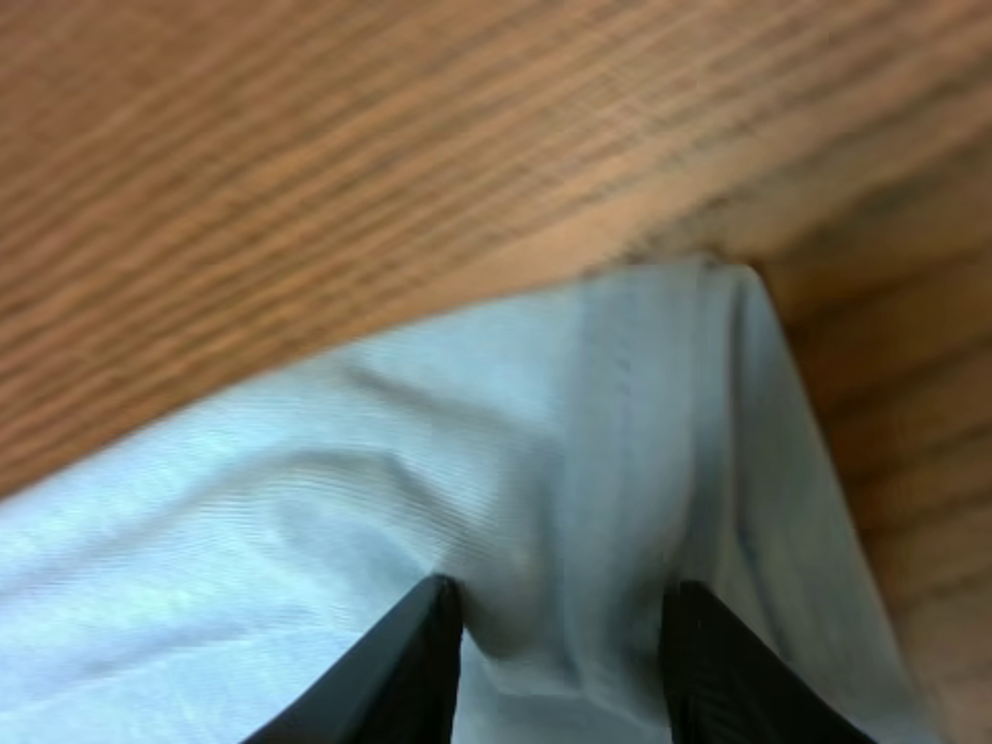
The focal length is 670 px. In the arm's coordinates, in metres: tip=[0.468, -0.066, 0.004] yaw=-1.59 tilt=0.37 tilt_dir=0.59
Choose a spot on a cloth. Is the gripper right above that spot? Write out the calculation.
Cloth: at (552, 447)
Going straight down, the gripper lands at: (565, 597)
Offset right in the image ≈ -0.003 m
Offset up in the image ≈ 0.022 m
Image right, in the arm's axes = (cos(yaw), sin(yaw)) = (cos(-1.59), sin(-1.59)) = (-0.019, -1.000)
Image up, in the arm's axes = (-sin(yaw), cos(yaw)) = (1.000, -0.019)
Move = offset right × image right + offset up × image up = -0.003 × (-0.019, -1.000) + 0.022 × (1.000, -0.019) = (0.022, 0.003) m
New position = tip + move = (0.468, -0.066) + (0.022, 0.003) = (0.490, -0.063) m
Distance to move = √(0.022² + 0.003²) = 0.022 m
Lined up (within 0.02 m)? 0.022 ≥ 0.02, so no
